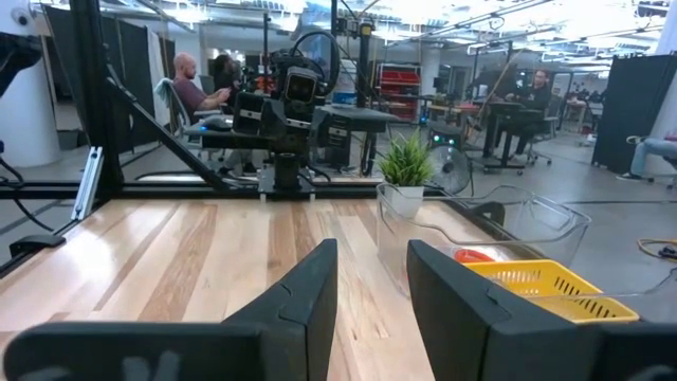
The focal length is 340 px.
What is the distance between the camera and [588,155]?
465.0cm

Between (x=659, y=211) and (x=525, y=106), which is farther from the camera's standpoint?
(x=525, y=106)

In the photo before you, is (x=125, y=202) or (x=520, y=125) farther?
(x=520, y=125)

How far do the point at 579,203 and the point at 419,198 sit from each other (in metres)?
3.770

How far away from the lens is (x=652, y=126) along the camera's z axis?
4.169 metres

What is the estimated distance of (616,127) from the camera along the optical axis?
442.3 cm

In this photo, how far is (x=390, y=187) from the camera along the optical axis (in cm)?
65.6

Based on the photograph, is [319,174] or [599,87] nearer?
[319,174]

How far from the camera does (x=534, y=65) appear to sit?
4.328 m

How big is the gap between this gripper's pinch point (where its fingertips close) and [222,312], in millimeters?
321

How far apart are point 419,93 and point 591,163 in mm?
2829

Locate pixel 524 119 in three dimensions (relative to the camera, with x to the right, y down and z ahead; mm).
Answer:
(2386, -952, 4425)

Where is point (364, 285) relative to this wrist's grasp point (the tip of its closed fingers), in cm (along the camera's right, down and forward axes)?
(2.1, 10.1, 33.6)

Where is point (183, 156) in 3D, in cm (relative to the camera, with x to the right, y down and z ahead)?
(-31.7, -7.4, 69.4)

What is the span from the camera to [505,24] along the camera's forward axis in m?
4.213

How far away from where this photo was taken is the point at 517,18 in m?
4.197

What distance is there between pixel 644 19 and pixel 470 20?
2038 mm

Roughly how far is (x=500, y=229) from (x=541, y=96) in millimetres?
4632

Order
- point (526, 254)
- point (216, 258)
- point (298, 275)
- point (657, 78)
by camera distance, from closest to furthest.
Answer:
point (298, 275), point (216, 258), point (526, 254), point (657, 78)

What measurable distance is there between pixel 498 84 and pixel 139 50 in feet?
13.706

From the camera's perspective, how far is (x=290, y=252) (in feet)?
1.706

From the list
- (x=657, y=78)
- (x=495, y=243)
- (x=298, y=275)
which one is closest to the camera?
(x=298, y=275)

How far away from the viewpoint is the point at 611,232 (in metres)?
3.052

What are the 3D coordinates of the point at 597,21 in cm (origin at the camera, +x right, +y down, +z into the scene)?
(314.8, -209.1, 416.6)

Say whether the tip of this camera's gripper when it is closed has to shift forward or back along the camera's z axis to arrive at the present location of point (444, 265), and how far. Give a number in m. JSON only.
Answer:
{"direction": "back", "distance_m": 0.024}

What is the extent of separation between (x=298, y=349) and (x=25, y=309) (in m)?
0.457

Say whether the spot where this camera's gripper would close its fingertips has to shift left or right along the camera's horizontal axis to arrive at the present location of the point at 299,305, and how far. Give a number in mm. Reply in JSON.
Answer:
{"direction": "left", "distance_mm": 18}
